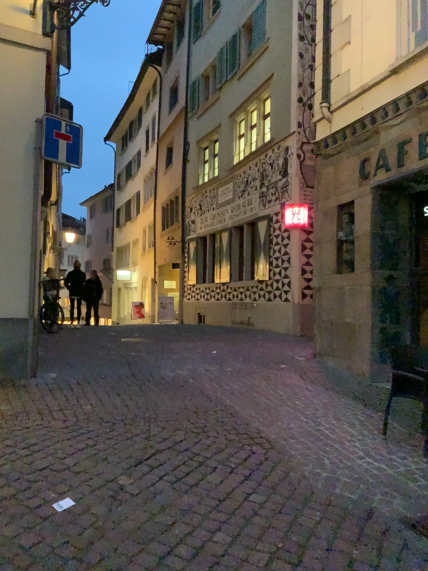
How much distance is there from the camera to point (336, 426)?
4309 mm

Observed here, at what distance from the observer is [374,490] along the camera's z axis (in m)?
3.11

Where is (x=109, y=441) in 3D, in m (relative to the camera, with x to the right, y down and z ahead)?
(-0.78, 1.22, 3.57)

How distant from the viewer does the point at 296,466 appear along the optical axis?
3.43 metres

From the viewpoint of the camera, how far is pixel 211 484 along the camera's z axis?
9.95ft

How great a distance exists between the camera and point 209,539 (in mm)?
2406

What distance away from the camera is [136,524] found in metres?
2.47

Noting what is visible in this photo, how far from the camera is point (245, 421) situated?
4.35 metres

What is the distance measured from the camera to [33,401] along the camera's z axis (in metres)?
4.41

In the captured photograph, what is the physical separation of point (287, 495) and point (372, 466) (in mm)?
885

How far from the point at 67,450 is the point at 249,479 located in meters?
1.28

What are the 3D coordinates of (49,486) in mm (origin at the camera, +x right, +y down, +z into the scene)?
(-959, 1209, 2768)

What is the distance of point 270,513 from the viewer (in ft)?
8.96

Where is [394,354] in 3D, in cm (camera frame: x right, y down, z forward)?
(156, 65, 407)
